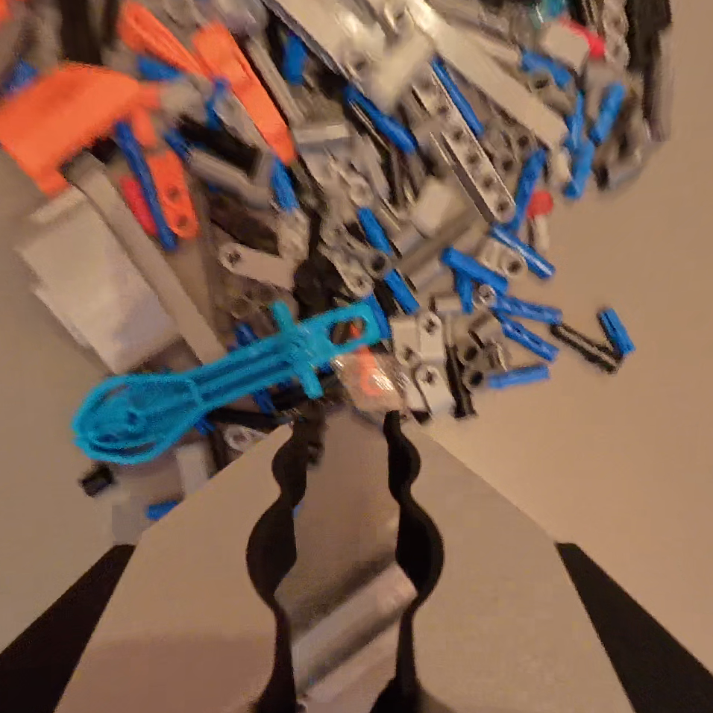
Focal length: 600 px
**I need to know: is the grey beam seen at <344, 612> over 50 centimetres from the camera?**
no

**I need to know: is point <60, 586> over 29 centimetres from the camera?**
no

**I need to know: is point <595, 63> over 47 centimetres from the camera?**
no

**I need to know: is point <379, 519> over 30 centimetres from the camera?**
no

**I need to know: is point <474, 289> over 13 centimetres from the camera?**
yes

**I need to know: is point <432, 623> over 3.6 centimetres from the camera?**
yes

